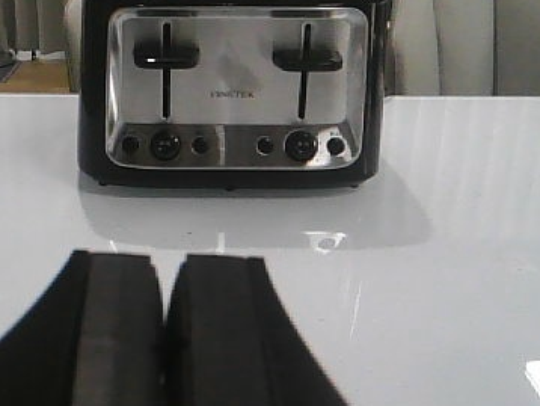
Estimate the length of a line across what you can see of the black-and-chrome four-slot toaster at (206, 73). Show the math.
True size ≈ 25.0 cm
Edge pixels: (81, 71), (381, 78)
Apparent size = sqrt((381 - 81)^2 + (78 - 71)^2) = 300 px
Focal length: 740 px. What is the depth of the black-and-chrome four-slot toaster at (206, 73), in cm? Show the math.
Distance = focal length * true size / apparent size = 740 * 25.0 / 300 = 61.7 cm
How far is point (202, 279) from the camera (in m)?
0.107
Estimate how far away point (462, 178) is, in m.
0.689
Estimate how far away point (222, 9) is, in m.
0.591
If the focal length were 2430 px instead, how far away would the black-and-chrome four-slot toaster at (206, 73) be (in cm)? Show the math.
Distance = focal length * true size / apparent size = 2430 * 25.0 / 300 = 202.5 cm
